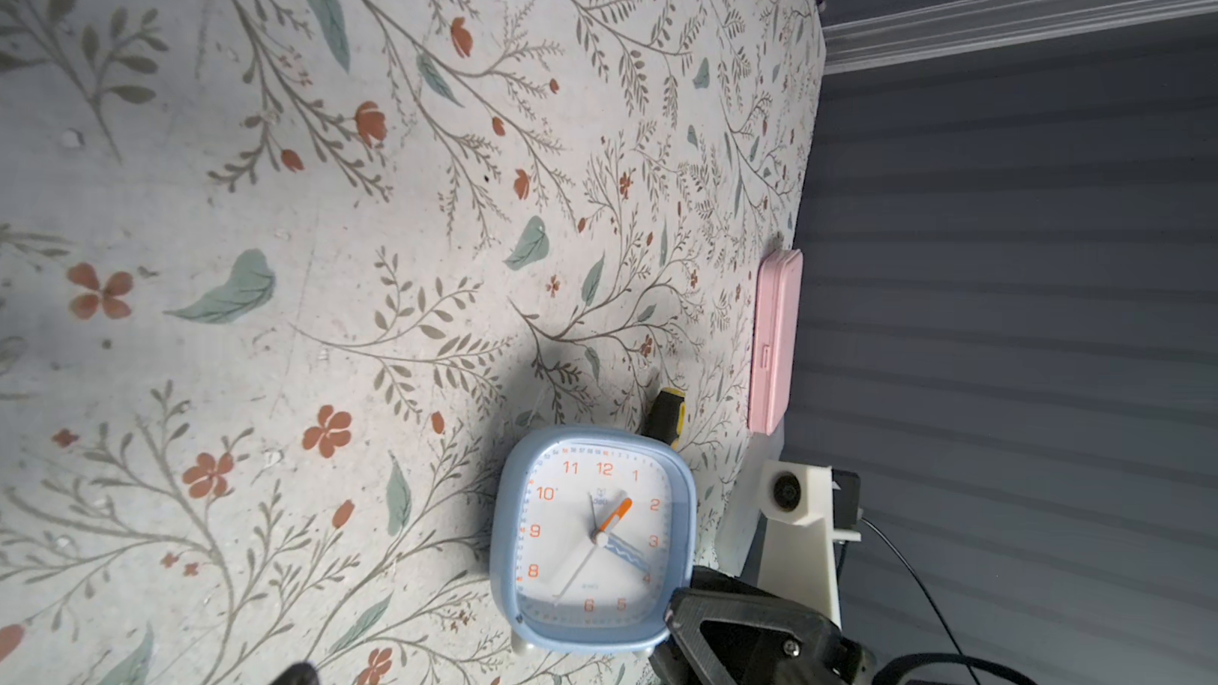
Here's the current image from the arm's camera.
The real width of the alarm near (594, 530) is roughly 9 centimetres.
